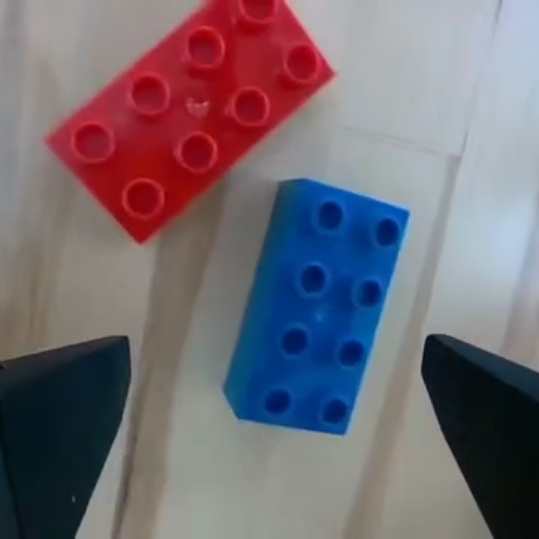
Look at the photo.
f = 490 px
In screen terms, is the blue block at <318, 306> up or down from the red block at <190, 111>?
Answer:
down
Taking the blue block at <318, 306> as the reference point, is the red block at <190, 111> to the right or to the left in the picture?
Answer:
left
